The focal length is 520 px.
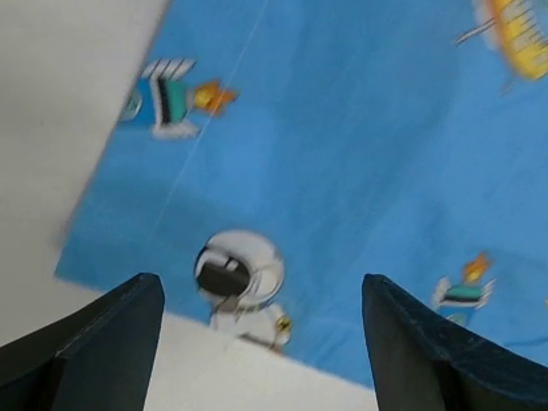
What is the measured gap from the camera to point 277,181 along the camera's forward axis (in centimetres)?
20.1

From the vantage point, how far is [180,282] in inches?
8.28

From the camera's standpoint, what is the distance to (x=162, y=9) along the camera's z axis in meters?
0.178

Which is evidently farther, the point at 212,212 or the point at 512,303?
the point at 512,303

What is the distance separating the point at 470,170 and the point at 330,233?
0.062 m

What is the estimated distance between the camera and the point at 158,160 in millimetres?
193

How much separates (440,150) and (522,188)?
41 millimetres

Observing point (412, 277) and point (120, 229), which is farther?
point (412, 277)

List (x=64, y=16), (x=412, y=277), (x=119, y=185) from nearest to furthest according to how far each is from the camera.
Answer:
(x=64, y=16) < (x=119, y=185) < (x=412, y=277)

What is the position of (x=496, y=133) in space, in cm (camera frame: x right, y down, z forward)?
(8.8, -2.8, 20.5)

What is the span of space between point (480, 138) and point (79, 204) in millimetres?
157

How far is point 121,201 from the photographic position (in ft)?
0.644

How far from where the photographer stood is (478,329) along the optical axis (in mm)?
235

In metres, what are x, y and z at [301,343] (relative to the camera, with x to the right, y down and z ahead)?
(0.012, 0.061, 0.227)

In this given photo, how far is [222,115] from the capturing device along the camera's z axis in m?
0.191

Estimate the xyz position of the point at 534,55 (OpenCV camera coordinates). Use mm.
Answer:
(99, -57, 198)

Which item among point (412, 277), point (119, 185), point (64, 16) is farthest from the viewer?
point (412, 277)

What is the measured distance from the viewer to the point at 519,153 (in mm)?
209

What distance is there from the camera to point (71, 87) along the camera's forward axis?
181mm

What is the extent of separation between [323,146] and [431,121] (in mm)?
43

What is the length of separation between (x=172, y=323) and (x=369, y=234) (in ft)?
0.294

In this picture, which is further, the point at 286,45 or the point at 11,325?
the point at 11,325
